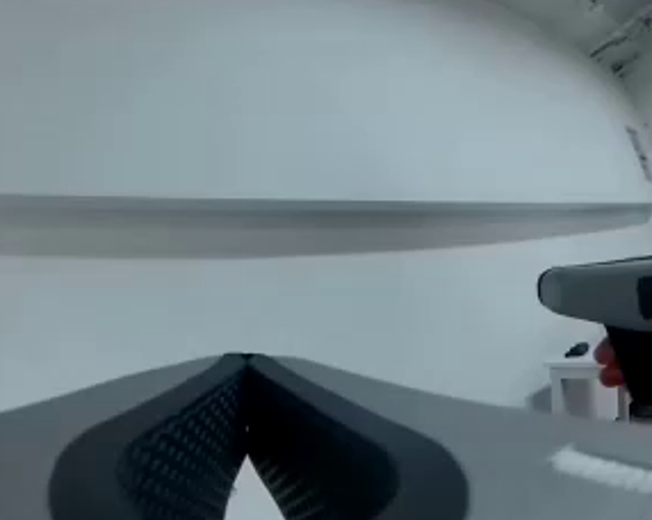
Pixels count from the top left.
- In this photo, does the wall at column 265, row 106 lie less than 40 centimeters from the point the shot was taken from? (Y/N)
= N
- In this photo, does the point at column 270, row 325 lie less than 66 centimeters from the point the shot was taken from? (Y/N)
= N
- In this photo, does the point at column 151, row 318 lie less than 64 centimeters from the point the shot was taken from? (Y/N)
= N
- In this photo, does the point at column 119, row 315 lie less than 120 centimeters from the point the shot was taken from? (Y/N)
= Y
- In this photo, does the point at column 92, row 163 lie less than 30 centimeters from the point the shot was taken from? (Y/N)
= N
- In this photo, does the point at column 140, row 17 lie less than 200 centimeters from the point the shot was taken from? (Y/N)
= Y
